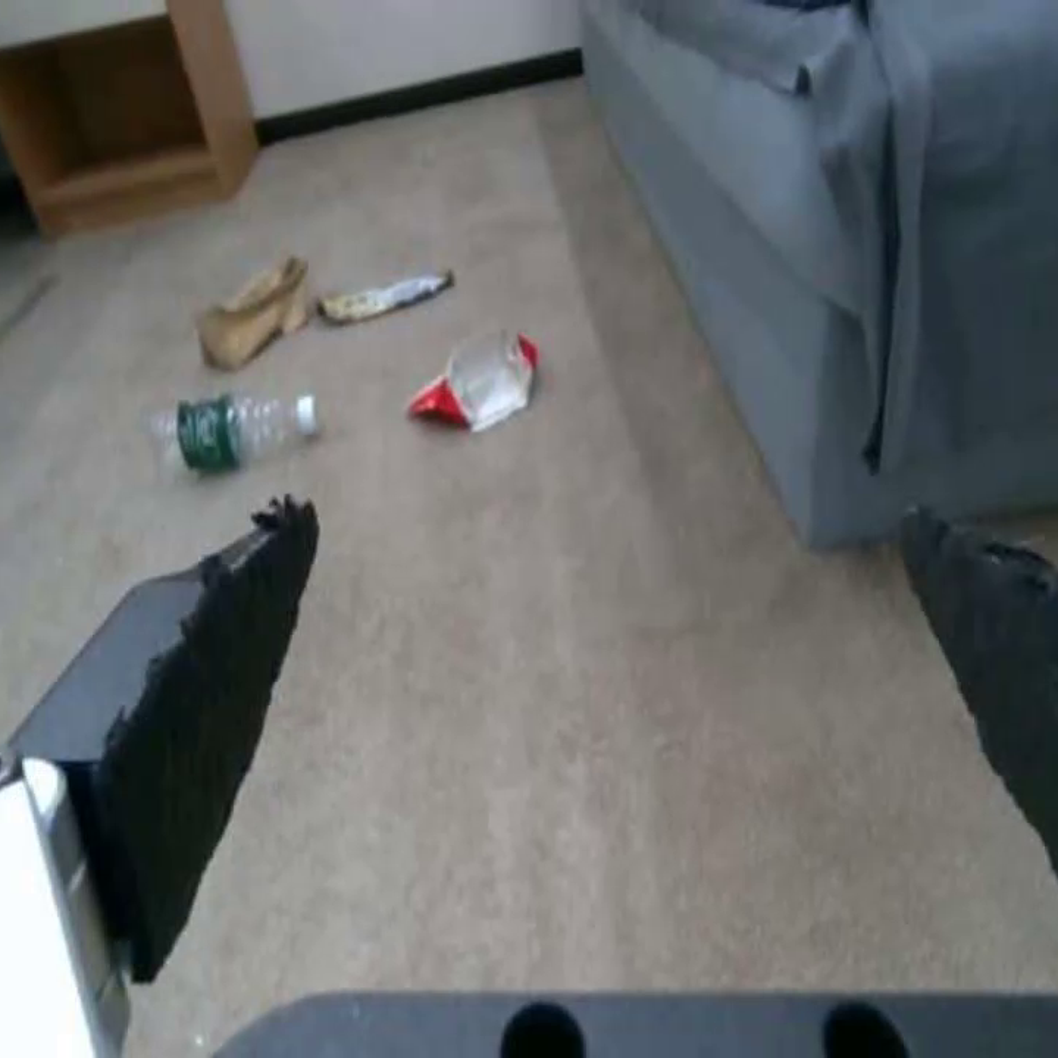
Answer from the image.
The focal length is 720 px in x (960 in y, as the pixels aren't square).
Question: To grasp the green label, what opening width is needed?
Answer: around 2.2 inches

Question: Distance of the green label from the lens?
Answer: around 31.2 inches

